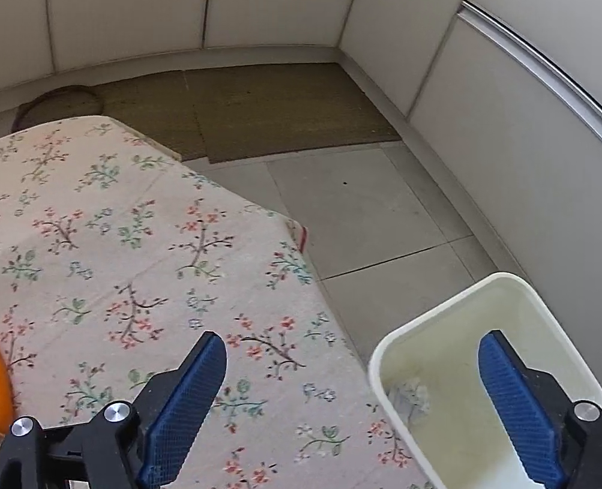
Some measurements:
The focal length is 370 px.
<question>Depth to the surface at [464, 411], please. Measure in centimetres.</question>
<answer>The camera is 46.3 cm from the surface at [464, 411].</answer>
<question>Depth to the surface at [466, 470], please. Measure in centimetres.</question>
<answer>The camera is 42.1 cm from the surface at [466, 470].</answer>
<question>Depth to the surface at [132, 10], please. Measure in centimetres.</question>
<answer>The camera is 68.1 cm from the surface at [132, 10].</answer>
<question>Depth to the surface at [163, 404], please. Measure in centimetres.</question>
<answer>The camera is 7.7 cm from the surface at [163, 404].</answer>
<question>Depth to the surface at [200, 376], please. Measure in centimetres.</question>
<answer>The camera is 9.3 cm from the surface at [200, 376].</answer>
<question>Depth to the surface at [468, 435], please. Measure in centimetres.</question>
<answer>The camera is 45.8 cm from the surface at [468, 435].</answer>
